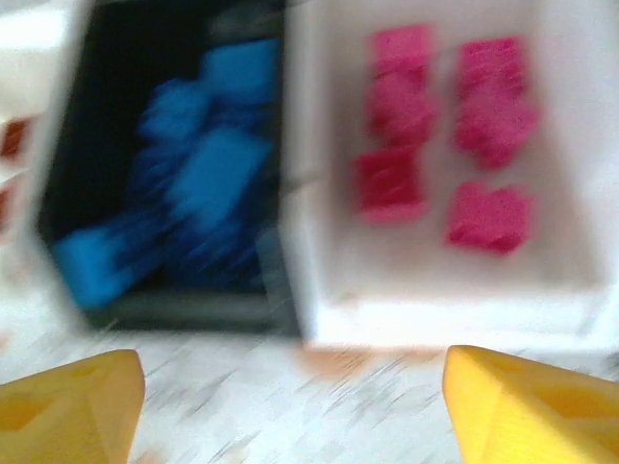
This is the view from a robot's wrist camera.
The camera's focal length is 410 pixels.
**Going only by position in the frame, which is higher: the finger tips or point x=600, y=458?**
the finger tips

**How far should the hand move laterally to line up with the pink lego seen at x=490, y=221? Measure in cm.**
8.6 to the right

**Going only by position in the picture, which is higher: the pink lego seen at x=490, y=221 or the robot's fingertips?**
the pink lego seen at x=490, y=221

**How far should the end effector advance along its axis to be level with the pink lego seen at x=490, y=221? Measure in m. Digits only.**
0.087

